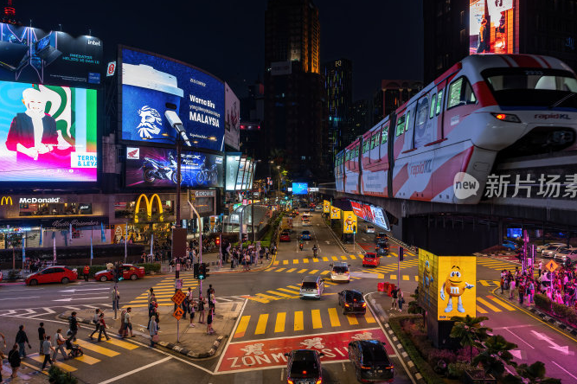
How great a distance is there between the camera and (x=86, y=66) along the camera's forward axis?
169ft

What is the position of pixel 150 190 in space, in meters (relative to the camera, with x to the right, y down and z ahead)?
(-18.79, -0.19, 52.57)

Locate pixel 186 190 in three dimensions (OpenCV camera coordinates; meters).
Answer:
(-15.65, -0.21, 58.89)

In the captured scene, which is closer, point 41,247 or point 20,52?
point 41,247

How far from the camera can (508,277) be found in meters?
28.3

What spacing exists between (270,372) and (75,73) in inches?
1974

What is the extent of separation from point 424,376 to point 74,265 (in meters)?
34.4

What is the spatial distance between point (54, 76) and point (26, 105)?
682cm

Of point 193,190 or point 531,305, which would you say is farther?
point 193,190

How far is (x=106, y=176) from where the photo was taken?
50.2m

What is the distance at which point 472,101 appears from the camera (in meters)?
10.6

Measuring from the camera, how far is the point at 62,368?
16.3 metres

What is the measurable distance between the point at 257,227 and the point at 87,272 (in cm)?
2920

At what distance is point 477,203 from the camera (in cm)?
1115

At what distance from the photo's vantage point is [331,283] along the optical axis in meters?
31.8

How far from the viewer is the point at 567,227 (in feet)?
31.0

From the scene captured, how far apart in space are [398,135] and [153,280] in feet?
82.6

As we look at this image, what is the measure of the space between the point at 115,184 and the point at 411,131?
4433 cm

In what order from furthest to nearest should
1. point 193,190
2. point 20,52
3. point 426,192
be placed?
1. point 193,190
2. point 20,52
3. point 426,192

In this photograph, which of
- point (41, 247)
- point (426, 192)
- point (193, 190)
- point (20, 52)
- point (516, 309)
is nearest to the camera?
point (426, 192)

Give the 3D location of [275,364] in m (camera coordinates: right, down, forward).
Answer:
(-0.55, 7.43, 16.51)

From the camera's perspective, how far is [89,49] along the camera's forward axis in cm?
5167
